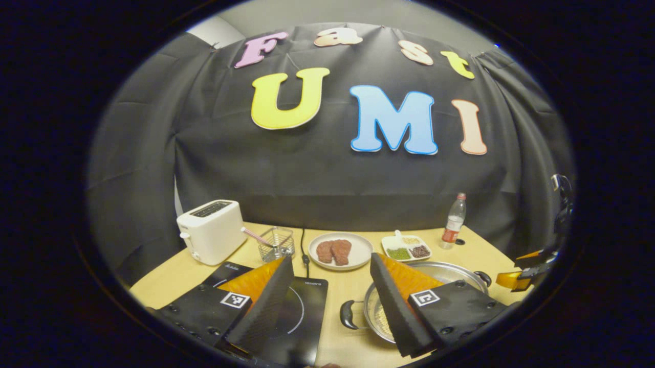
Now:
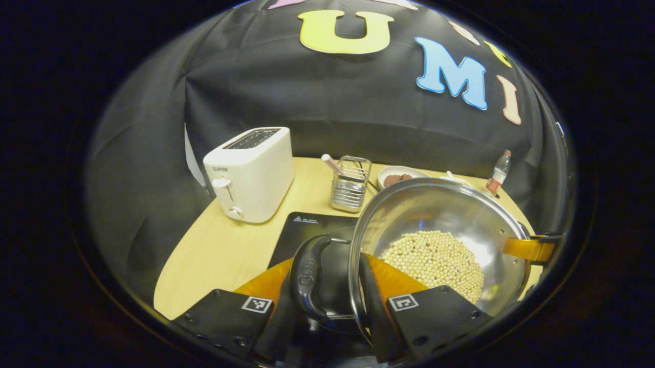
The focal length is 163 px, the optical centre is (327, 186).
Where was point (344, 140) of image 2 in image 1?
[289, 210]
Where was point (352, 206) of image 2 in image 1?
hidden
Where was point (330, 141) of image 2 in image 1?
[277, 211]
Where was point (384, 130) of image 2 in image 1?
[323, 199]
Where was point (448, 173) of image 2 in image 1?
[396, 231]
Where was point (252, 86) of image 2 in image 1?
[222, 161]
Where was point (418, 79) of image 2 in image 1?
[353, 142]
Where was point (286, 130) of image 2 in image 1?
[236, 203]
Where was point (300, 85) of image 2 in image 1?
[253, 163]
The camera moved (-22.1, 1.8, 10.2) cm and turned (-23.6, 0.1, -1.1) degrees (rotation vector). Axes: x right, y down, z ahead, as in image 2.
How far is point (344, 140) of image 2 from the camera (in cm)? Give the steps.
Same point in image 1: (289, 210)
Lens distortion: too large to triangulate
Depth ≈ 57.3 cm
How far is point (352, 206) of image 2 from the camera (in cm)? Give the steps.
Same point in image 1: hidden, so can't triangulate
Depth ≈ 39.0 cm
